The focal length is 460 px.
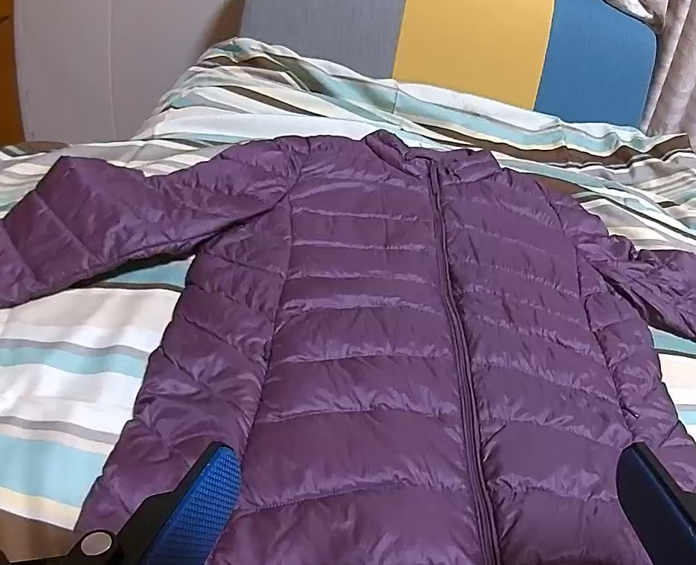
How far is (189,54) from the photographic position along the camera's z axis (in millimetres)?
1279

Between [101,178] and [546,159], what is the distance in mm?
945

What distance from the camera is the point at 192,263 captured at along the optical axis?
403 mm

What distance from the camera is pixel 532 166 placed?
0.800 m

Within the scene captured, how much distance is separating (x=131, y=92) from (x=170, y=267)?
50.21 inches

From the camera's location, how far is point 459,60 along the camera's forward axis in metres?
1.013

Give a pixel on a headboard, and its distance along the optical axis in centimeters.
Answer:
(452, 16), 96.4 centimeters

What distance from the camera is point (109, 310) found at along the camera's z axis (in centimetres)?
35.9

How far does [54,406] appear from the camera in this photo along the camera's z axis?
281 mm

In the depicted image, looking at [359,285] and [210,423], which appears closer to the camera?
[210,423]

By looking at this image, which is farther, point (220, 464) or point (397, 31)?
point (397, 31)

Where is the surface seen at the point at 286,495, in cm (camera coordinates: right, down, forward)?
(-3.8, 11.7, 23.8)

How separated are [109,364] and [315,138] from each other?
370 mm

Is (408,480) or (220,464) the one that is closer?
(220,464)

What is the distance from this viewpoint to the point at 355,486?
0.799 feet

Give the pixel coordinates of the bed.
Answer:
(19,389)

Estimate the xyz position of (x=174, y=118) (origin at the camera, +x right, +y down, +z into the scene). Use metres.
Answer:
(-0.289, -0.266, 0.683)

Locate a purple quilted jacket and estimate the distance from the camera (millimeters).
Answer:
(430, 374), 323 millimeters

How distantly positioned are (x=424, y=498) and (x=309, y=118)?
62.4 centimetres

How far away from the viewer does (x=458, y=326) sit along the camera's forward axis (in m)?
0.368
